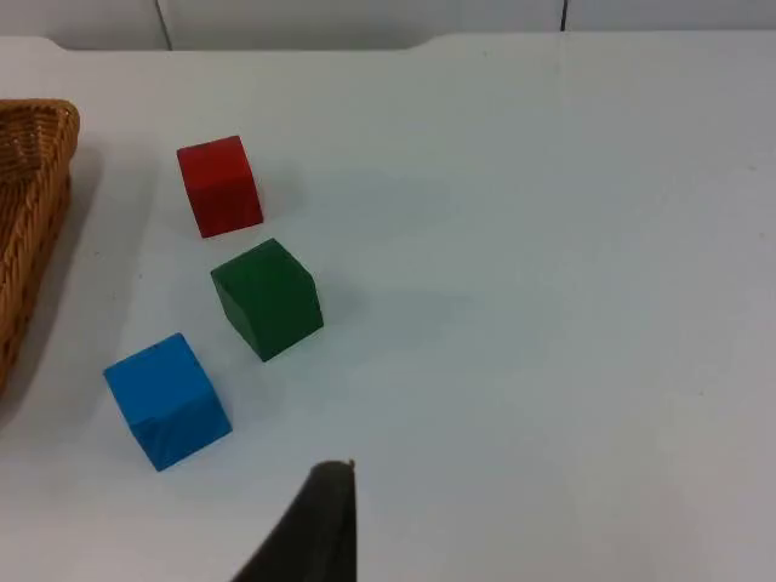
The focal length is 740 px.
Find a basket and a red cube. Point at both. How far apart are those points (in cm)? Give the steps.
Basket: pixel (36, 135), depth ≈ 59.2 cm
Red cube: pixel (220, 184), depth ≈ 53.6 cm
Gap in the image plane ≈ 16.4 cm
Depth gap = 59.2 - 53.6 = 5.6 cm
Distance = √(gap in the image plane² + depth gap²) = √(16.4² + 5.6²) = 17.3 cm
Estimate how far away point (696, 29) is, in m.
0.720
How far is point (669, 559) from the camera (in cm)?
38.9
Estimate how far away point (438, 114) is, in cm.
65.3
